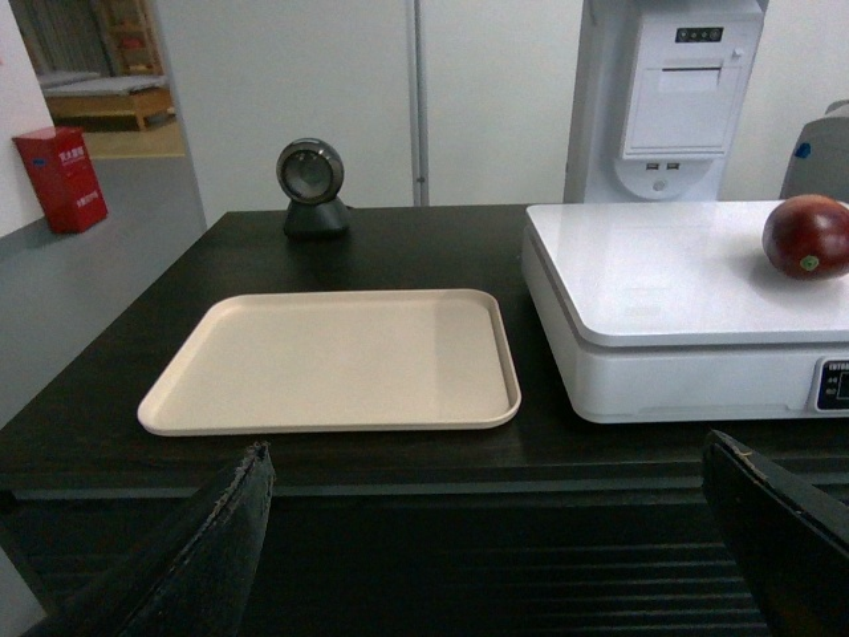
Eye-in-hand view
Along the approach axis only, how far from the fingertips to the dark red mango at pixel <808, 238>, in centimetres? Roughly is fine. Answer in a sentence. In the gripper's forward direction, the gap from the tips to the dark red mango at pixel <808, 238> measures 29 cm.
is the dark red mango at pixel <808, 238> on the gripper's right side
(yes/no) yes
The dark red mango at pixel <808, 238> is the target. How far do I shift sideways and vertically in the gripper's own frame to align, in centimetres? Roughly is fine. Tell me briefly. Shift 27 cm right and 7 cm down.
